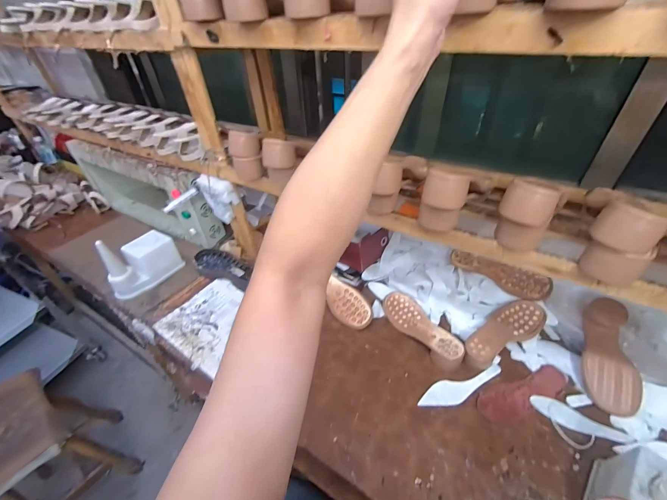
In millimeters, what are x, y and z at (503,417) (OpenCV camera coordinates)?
(331, 326, 569)

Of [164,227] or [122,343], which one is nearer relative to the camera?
[164,227]

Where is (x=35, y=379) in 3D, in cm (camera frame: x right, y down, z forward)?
(-97.8, 42.5, 96.0)

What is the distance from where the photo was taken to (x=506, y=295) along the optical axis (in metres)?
0.745

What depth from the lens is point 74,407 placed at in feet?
3.878

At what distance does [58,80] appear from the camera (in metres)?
1.422

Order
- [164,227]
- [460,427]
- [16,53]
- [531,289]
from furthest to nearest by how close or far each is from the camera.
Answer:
[16,53] → [164,227] → [531,289] → [460,427]

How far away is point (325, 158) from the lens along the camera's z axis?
25.2 centimetres

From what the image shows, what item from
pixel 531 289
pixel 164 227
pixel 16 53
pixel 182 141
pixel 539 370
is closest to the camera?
pixel 539 370

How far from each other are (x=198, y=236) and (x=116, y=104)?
601 millimetres

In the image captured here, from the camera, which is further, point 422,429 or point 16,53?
point 16,53

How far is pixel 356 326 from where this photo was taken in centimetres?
74.9

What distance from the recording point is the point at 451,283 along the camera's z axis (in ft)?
2.639

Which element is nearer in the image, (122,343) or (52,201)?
(52,201)

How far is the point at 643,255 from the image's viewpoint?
36.0 cm

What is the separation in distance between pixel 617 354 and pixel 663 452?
0.166 metres

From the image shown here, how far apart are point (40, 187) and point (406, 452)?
1.596 m

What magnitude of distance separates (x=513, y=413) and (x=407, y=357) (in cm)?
22.2

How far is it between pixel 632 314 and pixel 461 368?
1.297 ft

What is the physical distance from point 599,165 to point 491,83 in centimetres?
29.5

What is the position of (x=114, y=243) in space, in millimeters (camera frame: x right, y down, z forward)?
(-832, -27, 1109)

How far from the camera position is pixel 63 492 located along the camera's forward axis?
1061 mm

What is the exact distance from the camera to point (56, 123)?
1.094 m
